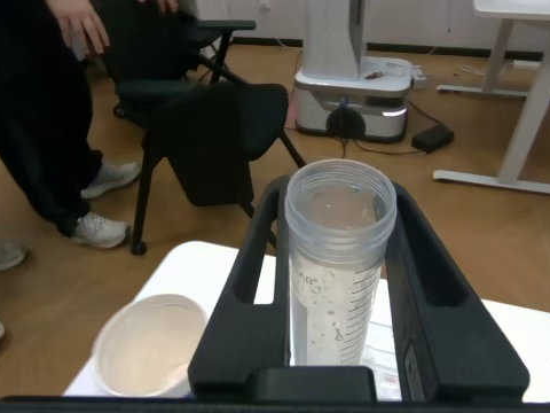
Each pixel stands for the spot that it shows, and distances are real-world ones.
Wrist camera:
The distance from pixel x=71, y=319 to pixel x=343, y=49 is 5 feet.
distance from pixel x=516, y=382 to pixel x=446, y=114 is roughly 7 feet
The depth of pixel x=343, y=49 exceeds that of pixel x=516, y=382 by 5 feet.
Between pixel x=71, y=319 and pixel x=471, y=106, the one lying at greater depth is pixel x=471, y=106.
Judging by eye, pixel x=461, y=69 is 8 feet from the camera.
